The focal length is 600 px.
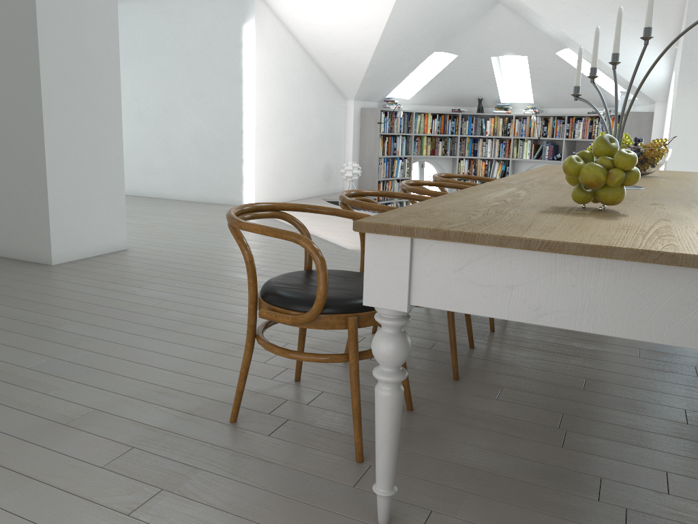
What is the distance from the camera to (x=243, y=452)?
190cm

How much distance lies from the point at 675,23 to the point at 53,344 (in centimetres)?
650

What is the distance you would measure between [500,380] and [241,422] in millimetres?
1090

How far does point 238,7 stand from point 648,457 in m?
6.85

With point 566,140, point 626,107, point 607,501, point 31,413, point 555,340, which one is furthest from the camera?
point 566,140

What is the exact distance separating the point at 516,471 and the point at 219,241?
3.95m

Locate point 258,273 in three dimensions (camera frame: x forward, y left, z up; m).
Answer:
(4.20, 0.63, -0.21)

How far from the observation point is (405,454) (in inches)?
75.5

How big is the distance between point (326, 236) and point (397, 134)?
5006 millimetres

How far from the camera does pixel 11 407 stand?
2.15 meters

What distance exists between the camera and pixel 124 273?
4.11 m

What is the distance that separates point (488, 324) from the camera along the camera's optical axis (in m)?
3.25

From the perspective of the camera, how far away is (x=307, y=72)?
8.50m

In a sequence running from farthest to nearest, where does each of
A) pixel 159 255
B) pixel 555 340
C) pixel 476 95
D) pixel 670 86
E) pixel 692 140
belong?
pixel 476 95
pixel 670 86
pixel 692 140
pixel 159 255
pixel 555 340

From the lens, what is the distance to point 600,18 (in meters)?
6.42

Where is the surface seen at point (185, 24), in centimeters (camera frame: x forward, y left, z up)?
(769, 209, 279)

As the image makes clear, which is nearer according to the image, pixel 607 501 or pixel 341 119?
pixel 607 501

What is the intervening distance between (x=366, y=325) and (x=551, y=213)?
0.65m

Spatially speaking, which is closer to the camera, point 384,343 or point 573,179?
point 384,343

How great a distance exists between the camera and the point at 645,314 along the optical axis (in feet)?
3.89

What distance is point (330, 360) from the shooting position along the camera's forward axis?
186 cm

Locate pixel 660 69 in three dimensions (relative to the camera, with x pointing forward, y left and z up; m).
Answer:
(7.12, -3.67, 2.06)

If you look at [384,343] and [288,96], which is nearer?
[384,343]
